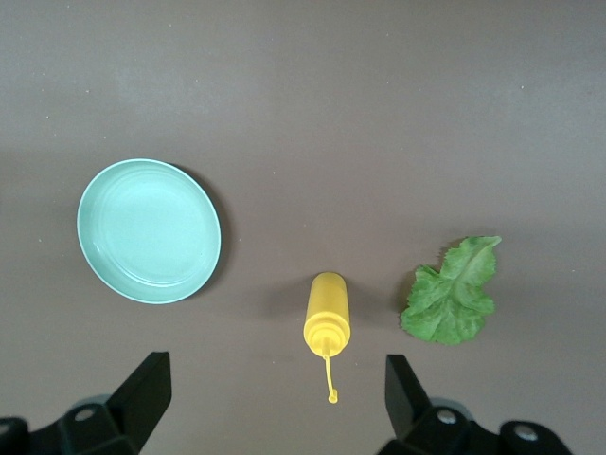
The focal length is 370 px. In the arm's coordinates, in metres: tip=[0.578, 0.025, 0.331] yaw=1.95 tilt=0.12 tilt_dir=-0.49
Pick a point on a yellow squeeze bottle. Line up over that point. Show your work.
Yellow squeeze bottle: at (327, 332)
Going straight down, the gripper lands at: (316, 226)
Offset right in the picture ≈ 0.018 m
Offset up in the picture ≈ -0.055 m
Picture right, in the arm's axes = (cos(yaw), sin(yaw)) = (cos(1.95), sin(1.95)) = (-0.370, 0.929)
Picture up, in the arm's axes = (-sin(yaw), cos(yaw)) = (-0.929, -0.370)
Move = offset right × picture right + offset up × picture up = 0.018 × (-0.370, 0.929) + (-0.055) × (-0.929, -0.370) = (0.044, 0.037) m
Target = tip + move = (0.578, 0.025) + (0.044, 0.037) = (0.622, 0.062) m
Length of the move = √(0.044² + 0.037²) = 0.057 m
Already lined up (within 0.02 m)? 0.057 ≥ 0.02, so no
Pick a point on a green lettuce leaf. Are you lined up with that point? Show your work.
Green lettuce leaf: at (449, 305)
Going straight down, the gripper lands at: (316, 226)
Offset right in the picture ≈ 0.177 m
Offset up in the picture ≈ -0.104 m
Picture right, in the arm's axes = (cos(yaw), sin(yaw)) = (cos(1.95), sin(1.95)) = (-0.370, 0.929)
Picture up, in the arm's axes = (-sin(yaw), cos(yaw)) = (-0.929, -0.370)
Move = offset right × picture right + offset up × picture up = 0.177 × (-0.370, 0.929) + (-0.104) × (-0.929, -0.370) = (0.031, 0.203) m
Target = tip + move = (0.578, 0.025) + (0.031, 0.203) = (0.609, 0.228) m
Length of the move = √(0.031² + 0.203²) = 0.205 m
Lined up (within 0.02 m)? 0.205 ≥ 0.02, so no
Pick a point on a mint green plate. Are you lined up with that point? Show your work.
Mint green plate: at (148, 222)
Going straight down, the gripper lands at: (316, 226)
Offset right in the picture ≈ -0.231 m
Offset up in the picture ≈ 0.006 m
Picture right, in the arm's axes = (cos(yaw), sin(yaw)) = (cos(1.95), sin(1.95)) = (-0.370, 0.929)
Picture up, in the arm's axes = (-sin(yaw), cos(yaw)) = (-0.929, -0.370)
Move = offset right × picture right + offset up × picture up = -0.231 × (-0.370, 0.929) + 0.006 × (-0.929, -0.370) = (0.080, -0.217) m
Target = tip + move = (0.578, 0.025) + (0.080, -0.217) = (0.658, -0.192) m
Length of the move = √(0.080² + (-0.217)²) = 0.231 m
Lined up (within 0.02 m)? 0.231 ≥ 0.02, so no
